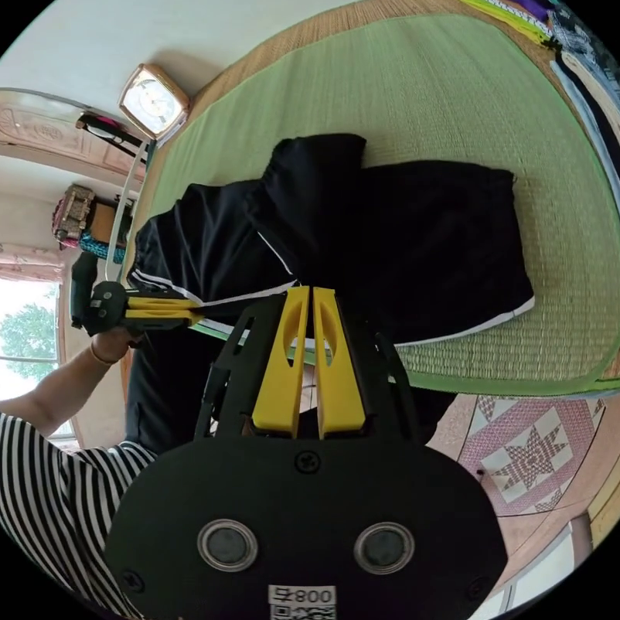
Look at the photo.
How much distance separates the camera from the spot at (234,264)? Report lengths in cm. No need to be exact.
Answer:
26 centimeters.
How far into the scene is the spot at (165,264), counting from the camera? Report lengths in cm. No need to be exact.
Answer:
38 centimeters.
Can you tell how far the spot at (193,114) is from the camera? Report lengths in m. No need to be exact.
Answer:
0.49 meters.
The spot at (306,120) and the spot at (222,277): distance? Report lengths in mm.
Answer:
257 millimeters.
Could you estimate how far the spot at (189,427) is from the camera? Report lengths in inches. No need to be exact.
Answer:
12 inches.
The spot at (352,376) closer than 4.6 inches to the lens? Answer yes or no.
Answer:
Yes.
